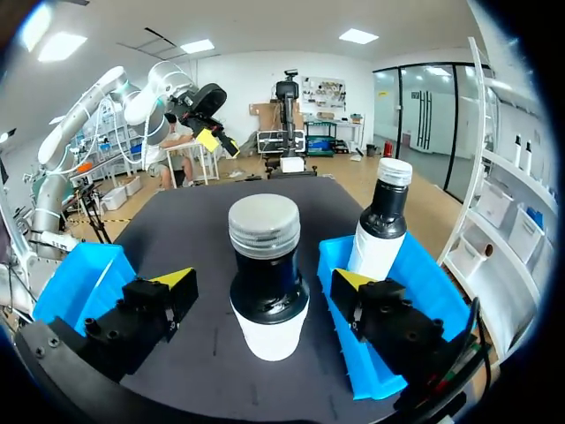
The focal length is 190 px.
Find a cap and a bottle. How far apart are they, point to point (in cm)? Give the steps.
Cap: at (263, 221), depth ≈ 9.3 cm
Bottle: at (381, 225), depth ≈ 18.0 cm
Gap in the image plane ≈ 12.6 cm
Depth gap = 18.0 - 9.3 = 8.7 cm
Total distance = √(gap in the image plane² + depth gap²) = √(12.6² + 8.7²) = 15.3 cm
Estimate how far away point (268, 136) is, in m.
3.374
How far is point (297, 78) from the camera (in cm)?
344.7
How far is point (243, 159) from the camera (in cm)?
372.2
